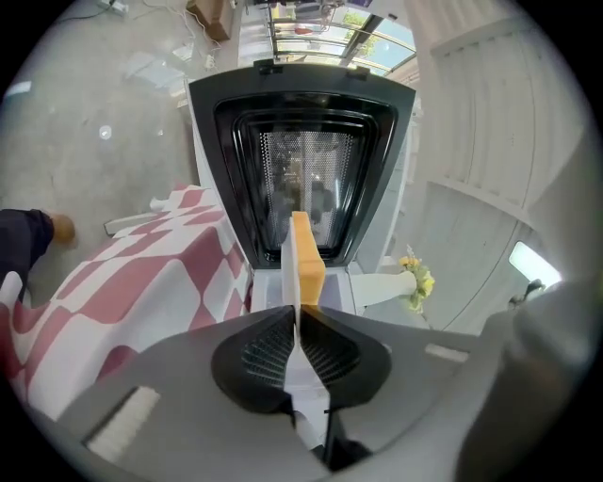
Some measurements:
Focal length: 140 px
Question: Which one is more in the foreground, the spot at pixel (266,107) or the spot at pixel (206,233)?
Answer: The spot at pixel (266,107)

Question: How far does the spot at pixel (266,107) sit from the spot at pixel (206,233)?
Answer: 0.166 meters

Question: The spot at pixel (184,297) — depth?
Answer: 0.117 meters

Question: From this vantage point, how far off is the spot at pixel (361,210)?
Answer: 0.214 meters

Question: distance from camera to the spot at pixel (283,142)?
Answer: 0.144 meters

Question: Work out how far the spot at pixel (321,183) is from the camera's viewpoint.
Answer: 0.188 meters

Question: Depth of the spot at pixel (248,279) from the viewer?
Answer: 0.332 meters

